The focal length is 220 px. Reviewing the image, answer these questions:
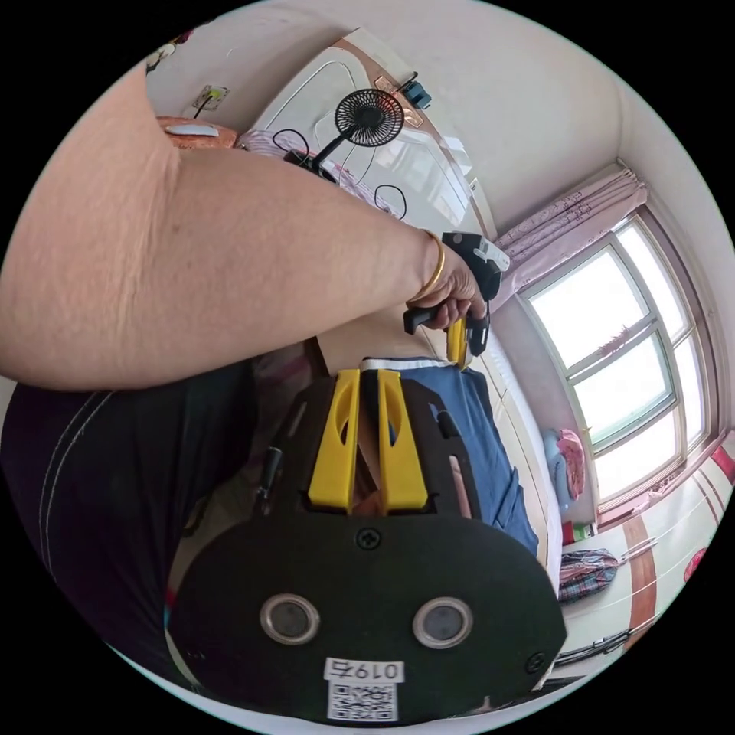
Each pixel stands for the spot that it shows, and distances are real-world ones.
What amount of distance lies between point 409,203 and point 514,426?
5.668 ft

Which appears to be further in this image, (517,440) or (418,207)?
(418,207)

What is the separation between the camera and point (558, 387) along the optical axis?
2208 millimetres

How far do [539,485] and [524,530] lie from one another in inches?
31.75

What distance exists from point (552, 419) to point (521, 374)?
78.5 cm

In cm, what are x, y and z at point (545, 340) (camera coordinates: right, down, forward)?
(241.4, -43.3, 228.7)

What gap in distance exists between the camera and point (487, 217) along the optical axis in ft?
6.179

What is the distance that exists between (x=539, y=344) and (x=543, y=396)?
0.703 m

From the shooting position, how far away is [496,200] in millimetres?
1662

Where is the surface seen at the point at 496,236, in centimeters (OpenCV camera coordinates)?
(176.3, -182.9, 224.7)

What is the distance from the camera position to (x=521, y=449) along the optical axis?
876 mm

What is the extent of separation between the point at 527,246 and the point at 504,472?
301.2cm

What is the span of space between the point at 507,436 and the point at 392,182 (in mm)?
1679

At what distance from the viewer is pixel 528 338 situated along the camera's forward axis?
2.405 m

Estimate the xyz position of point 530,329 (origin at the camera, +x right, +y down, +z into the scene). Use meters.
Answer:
(2.220, -0.576, 2.368)

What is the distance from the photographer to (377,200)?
3.520 feet

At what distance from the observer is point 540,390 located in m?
2.355

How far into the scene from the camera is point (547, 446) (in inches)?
74.71

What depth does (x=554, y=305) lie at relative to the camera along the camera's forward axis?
2.330 meters
